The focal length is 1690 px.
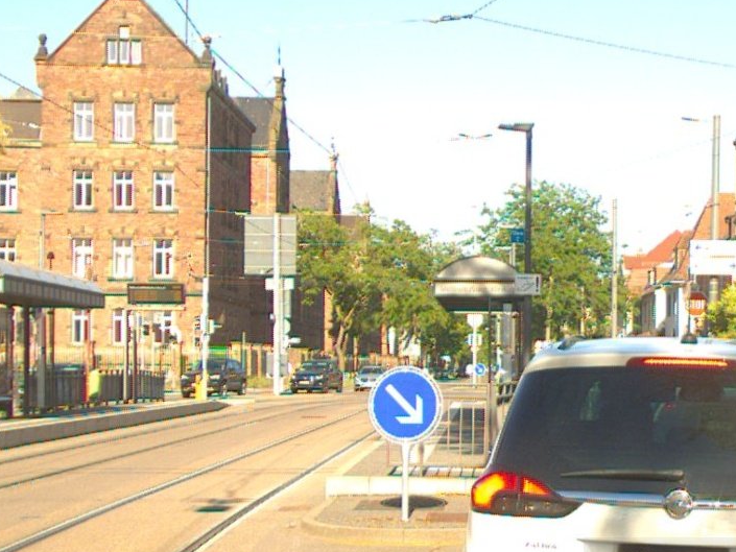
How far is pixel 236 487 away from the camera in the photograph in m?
21.1

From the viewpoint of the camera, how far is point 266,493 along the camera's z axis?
20265mm

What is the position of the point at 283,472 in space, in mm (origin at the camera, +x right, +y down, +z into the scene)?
(-1180, 2640, 24050)

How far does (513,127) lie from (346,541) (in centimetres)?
1192

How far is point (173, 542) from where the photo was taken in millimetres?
14881

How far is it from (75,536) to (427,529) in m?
3.12

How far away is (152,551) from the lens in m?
14.0

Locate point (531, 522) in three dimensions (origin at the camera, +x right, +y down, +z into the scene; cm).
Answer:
(61, 88, 628)

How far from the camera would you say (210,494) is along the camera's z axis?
19.9 meters

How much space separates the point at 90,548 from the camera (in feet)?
47.3

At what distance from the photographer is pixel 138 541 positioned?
1486cm

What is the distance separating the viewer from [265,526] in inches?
616

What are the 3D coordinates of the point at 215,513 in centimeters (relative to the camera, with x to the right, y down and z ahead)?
(-153, 232, 1746)

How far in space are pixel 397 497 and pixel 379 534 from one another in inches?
119

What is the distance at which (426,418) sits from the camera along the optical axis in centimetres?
1506
